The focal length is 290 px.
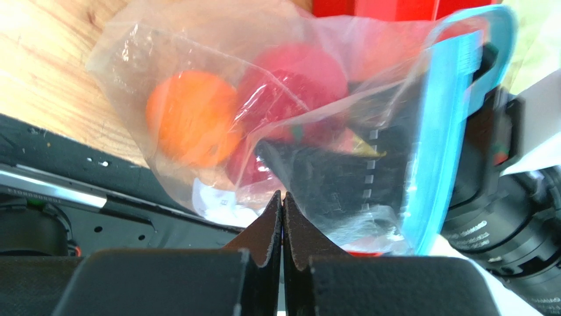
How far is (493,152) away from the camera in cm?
11.8

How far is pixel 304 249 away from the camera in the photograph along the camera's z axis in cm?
7.7

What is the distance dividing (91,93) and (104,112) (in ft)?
0.06

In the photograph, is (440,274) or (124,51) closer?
(440,274)

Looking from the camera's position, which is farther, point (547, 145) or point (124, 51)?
point (124, 51)

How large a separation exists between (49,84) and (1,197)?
0.09m

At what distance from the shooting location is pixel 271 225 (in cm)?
9.8

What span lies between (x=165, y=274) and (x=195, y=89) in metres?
0.21

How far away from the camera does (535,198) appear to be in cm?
14.7

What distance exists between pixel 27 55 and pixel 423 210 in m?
0.26

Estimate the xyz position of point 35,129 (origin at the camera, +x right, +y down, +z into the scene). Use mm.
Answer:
(-192, -24, 216)

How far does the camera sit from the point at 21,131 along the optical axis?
0.21 m

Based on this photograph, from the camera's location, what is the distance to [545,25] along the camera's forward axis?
46.5cm

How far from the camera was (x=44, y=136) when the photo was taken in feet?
0.72

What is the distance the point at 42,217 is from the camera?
0.661 feet

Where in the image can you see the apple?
[296,85]

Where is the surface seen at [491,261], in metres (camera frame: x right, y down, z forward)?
(0.116, 0.057, 0.158)

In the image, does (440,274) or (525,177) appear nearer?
(440,274)
